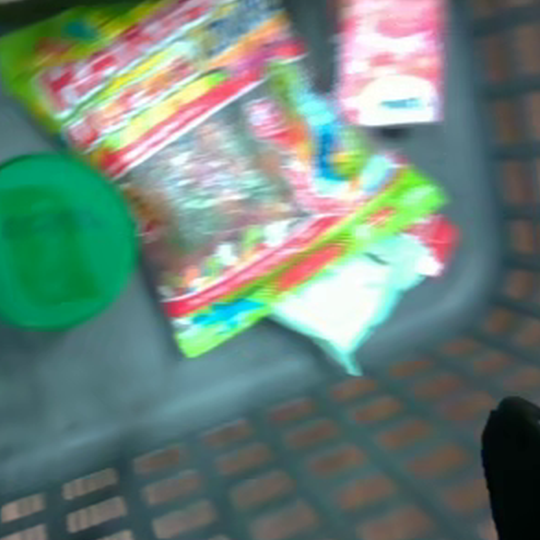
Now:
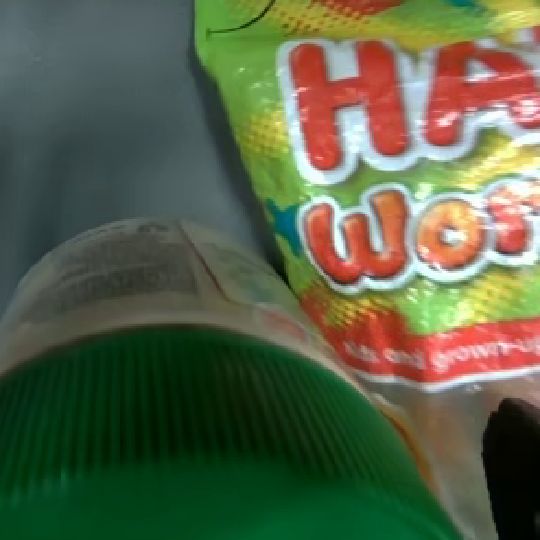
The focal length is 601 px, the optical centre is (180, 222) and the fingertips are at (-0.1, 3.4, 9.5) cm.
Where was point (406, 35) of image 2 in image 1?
[77, 55]
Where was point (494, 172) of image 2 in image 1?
[116, 87]
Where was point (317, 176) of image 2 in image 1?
[62, 114]
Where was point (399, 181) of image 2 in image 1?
[89, 103]
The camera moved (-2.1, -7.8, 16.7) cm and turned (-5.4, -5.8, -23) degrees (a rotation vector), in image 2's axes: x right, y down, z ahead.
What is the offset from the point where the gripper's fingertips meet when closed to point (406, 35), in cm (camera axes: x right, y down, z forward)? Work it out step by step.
Same point in image 1: (77, 55)
Lens distortion: small
Without the rotation = (77, 55) rotated by (5.4, 5.8, 23) degrees = (221, -21)
Parallax in x = 221 - 406 = -185 px
Pixels from centre = 221 - 180 = 41 px
Depth = (focal length * move right - pixels from centre * move ahead) / parallax = (601 * (-2.1) - 41 * 16.7) / (-185) = (-1262.1 - 684.7) / (-185) = -1946.8 / (-185) = 10.5 cm
Right of the camera = (x - centre x) * depth / focal length = (406 - 180) * 10.5 / 601 = 3.9 cm
Down from the camera = (y - centre y) * depth / focal length = (35 - 222) * 10.5 / 601 = -3.3 cm
Offset = (right, down, depth) - fingertips = (3.9, -3.3, 10.5) - (-0.1, 3.4, 9.5) = (4.0, -6.7, 1.0) cm
Would the fingertips close on that exact spot? no
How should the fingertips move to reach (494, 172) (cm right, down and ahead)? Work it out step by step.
Same point in image 1: (116, 87)
Lens distortion: small
Without the rotation = (116, 87) rotated by (5.4, 5.8, 23) degrees = (245, 25)
Parallax in x = 245 - 494 = -249 px
Pixels from centre = 245 - 180 = 65 px
Depth = (focal length * move right - pixels from centre * move ahead) / parallax = (601 * (-2.1) - 65 * 16.7) / (-249) = (-1262.1 - 1085.5) / (-249) = -2347.6 / (-249) = 9.4 cm
Right of the camera = (x - centre x) * depth / focal length = (494 - 180) * 9.4 / 601 = 4.9 cm
Down from the camera = (y - centre y) * depth / focal length = (172 - 222) * 9.4 / 601 = -0.8 cm
Offset = (right, down, depth) - fingertips = (4.9, -0.8, 9.4) - (-0.1, 3.4, 9.5) = (5.0, -4.2, -0.1) cm
Would the fingertips close on that exact spot? no
